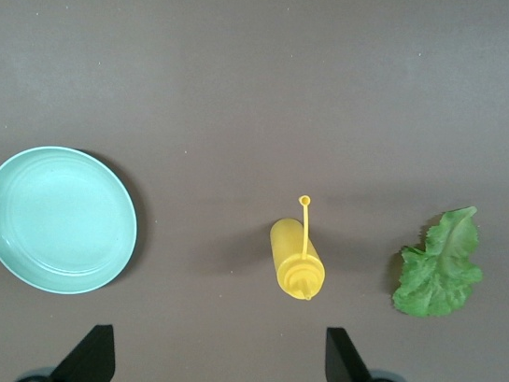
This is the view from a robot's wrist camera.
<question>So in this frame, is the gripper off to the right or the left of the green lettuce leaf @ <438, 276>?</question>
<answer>left</answer>
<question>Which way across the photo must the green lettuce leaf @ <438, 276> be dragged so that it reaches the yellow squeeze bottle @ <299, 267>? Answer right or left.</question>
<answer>left</answer>
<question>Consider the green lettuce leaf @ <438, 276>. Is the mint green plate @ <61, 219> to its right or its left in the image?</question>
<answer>left</answer>
